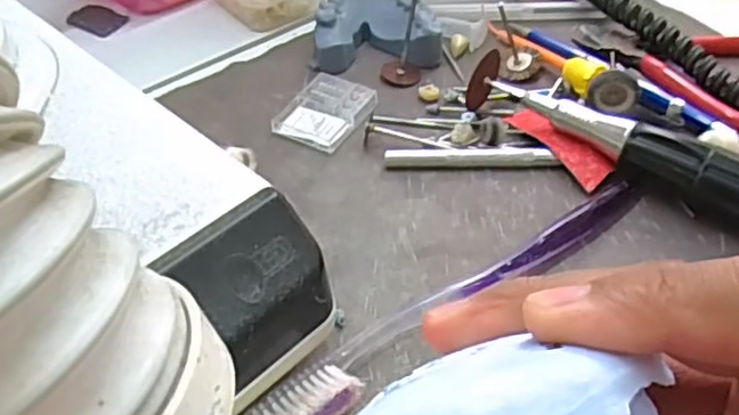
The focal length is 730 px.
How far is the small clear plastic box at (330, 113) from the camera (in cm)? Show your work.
Opposite edges: (271, 131), (376, 92)
Real span ≈ 5.4 cm
Span in pixels = √((376 - 271)² + (131 - 92)²) = 112 px
Depth = focal length × real span / span in pixels = 730 × 5.4 / 112 = 35.2 cm
